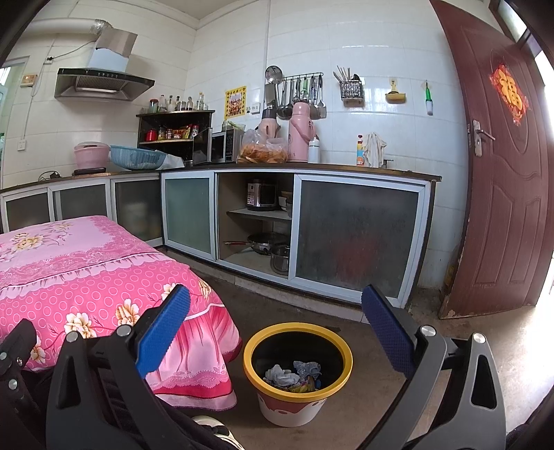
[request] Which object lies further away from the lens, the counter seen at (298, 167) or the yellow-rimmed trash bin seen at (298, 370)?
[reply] The counter.
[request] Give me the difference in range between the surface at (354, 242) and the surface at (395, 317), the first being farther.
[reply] 83.5 cm.
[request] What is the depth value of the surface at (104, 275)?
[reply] 24.5 cm.
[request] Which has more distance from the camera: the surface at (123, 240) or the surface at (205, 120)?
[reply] The surface at (205, 120).
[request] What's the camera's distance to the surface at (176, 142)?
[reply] 188.2 cm.
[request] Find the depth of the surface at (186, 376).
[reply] 30.6 cm.
